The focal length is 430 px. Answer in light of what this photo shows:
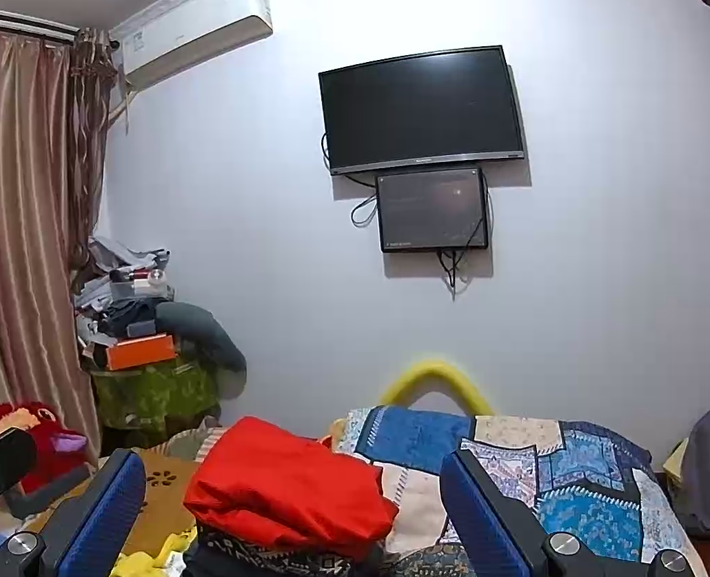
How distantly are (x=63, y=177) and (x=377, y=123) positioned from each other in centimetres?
154.4

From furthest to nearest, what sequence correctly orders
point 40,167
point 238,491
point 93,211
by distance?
point 93,211, point 40,167, point 238,491

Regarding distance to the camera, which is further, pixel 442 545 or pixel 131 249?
pixel 131 249

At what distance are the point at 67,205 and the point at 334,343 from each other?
1.513 metres

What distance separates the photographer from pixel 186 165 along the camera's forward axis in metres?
1.901

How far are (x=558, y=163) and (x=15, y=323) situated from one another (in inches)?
89.66

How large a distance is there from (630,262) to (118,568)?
68.47 inches

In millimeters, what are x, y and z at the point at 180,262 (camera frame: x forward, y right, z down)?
(1968, -851, -140)

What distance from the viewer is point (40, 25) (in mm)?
1485

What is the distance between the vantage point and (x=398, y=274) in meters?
1.641

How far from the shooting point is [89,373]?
1642 mm

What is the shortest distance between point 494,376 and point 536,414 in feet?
0.769

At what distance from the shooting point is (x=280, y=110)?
171.8cm

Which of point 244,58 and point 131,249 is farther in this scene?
point 131,249

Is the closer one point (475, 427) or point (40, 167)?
point (475, 427)

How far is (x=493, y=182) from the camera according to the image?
1.481 meters

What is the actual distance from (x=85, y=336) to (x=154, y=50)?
1.453m

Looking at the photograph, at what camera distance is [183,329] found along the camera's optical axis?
1.658m

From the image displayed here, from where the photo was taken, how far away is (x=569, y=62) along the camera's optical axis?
1.317 m

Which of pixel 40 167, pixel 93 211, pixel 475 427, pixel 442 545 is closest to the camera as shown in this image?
pixel 442 545

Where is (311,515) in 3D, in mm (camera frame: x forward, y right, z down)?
(427, -43, 254)

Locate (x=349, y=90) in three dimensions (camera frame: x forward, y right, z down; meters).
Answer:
(1.542, 0.001, -0.776)

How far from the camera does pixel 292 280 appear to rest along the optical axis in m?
1.786
